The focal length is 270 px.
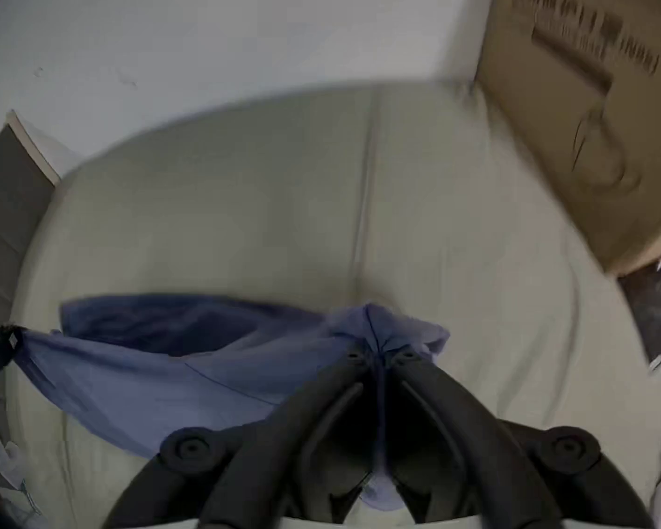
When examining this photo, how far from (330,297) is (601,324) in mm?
356

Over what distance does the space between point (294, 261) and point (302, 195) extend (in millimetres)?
106

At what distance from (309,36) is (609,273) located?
2.382 feet

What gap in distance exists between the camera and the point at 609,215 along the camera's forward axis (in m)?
0.218

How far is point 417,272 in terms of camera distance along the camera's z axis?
29.3cm

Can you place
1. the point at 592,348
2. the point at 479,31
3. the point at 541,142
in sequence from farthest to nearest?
the point at 479,31, the point at 541,142, the point at 592,348

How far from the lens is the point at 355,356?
0.324ft

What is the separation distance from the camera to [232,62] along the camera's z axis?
47.9 cm

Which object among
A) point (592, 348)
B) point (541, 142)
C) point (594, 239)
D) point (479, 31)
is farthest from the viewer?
point (479, 31)

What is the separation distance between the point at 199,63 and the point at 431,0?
0.554 m

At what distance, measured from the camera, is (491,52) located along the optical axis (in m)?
0.385

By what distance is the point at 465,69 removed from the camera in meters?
0.492

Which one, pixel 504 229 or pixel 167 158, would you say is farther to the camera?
pixel 167 158

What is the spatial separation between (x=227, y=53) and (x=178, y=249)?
461 mm

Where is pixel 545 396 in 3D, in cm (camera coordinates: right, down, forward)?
(22.2, 15.5, 20.2)

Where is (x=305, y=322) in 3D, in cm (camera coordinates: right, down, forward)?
(-2.7, 6.1, 28.1)

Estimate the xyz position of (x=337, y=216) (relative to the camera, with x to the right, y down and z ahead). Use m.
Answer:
(0.009, -0.063, 0.344)

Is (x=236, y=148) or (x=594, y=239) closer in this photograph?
(x=594, y=239)

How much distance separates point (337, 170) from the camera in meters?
0.383

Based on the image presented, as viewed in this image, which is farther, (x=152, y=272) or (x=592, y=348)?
(x=152, y=272)

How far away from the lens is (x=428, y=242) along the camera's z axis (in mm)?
307

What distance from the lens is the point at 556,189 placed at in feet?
1.036

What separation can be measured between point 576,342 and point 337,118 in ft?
1.725
